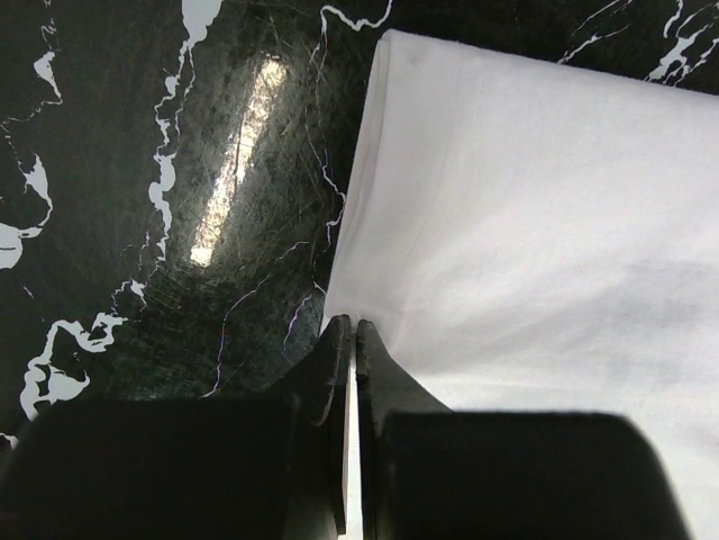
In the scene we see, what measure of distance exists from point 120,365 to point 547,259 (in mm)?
165

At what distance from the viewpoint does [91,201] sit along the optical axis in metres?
0.14

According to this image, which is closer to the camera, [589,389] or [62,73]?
[62,73]

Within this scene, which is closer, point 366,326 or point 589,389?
point 366,326

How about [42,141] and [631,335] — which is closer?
[42,141]

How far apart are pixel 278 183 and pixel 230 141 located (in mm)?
19

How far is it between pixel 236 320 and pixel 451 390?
88 millimetres

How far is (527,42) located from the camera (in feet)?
0.41

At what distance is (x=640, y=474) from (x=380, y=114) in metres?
0.12

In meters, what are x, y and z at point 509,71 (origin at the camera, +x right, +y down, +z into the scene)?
(0.043, -0.059, 0.126)

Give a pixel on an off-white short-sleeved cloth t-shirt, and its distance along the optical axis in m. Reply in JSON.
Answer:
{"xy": [539, 225], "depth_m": 0.144}

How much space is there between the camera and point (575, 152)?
0.14 metres

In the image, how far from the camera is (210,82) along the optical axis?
0.13 metres

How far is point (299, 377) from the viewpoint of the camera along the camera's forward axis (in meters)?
0.09

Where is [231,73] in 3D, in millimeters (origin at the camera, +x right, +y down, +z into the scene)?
(-38, -58, 126)

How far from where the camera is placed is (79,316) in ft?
0.53

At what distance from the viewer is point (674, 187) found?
140 mm

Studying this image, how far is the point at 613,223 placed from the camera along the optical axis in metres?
0.15
